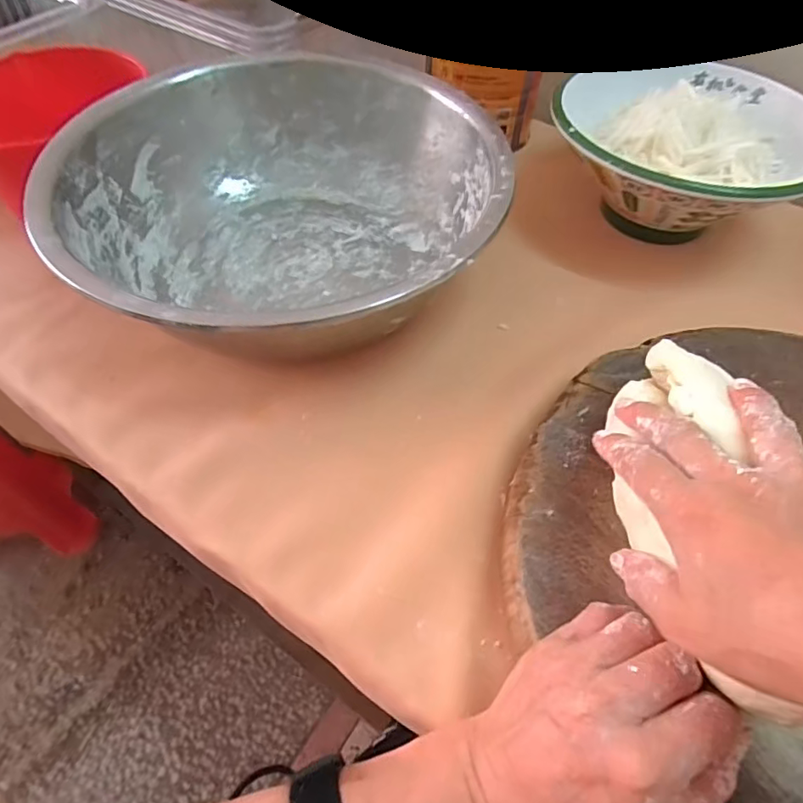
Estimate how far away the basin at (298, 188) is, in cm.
43.7
